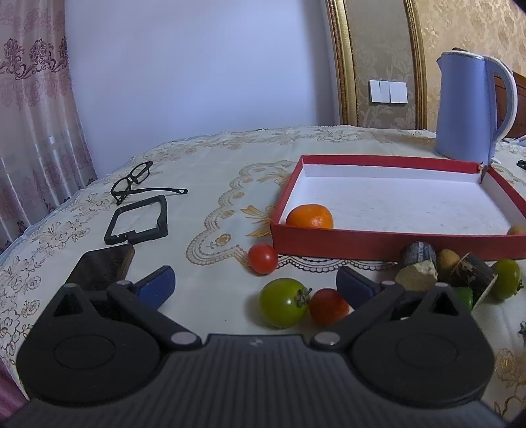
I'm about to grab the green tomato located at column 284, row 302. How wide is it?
That'd be about 0.032 m.
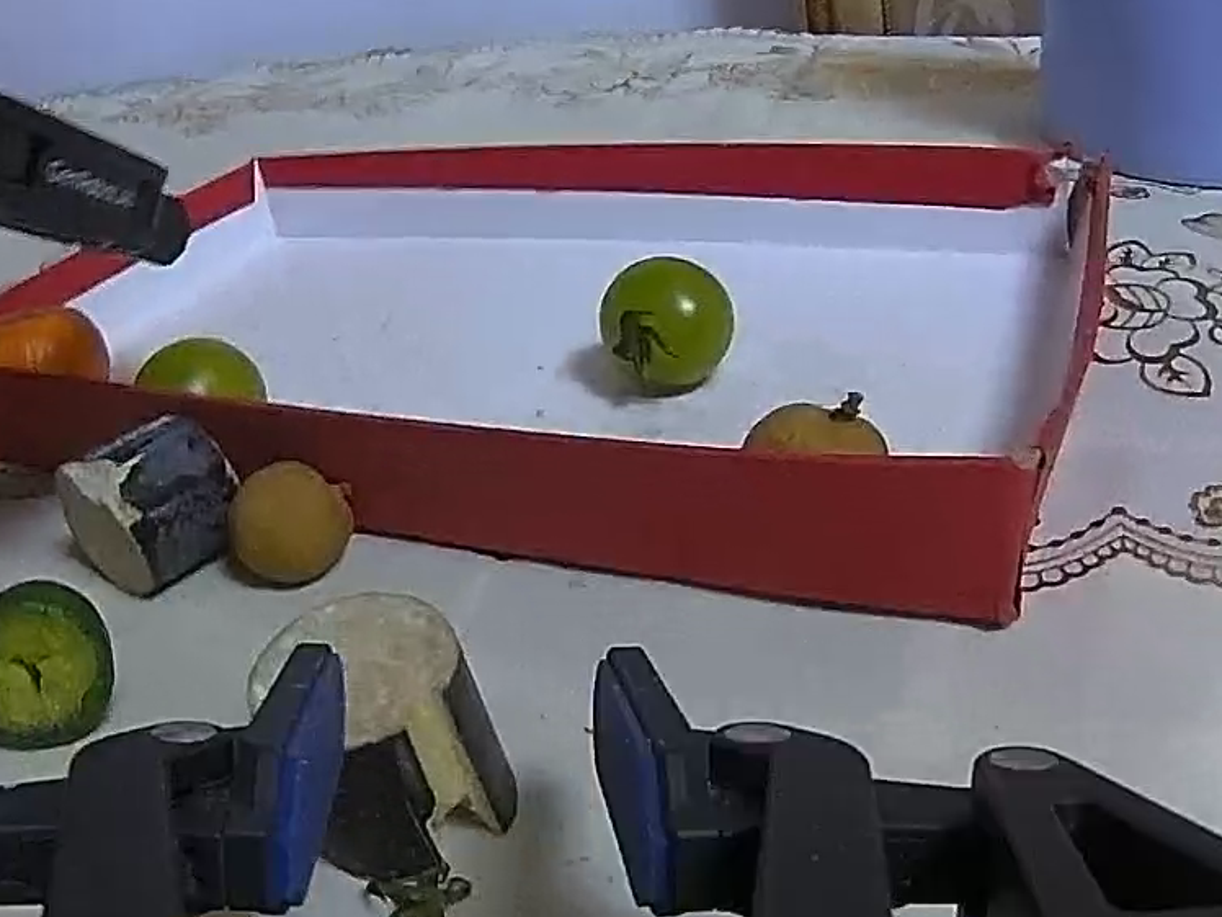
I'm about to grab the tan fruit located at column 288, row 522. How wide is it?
That'd be about 0.028 m.
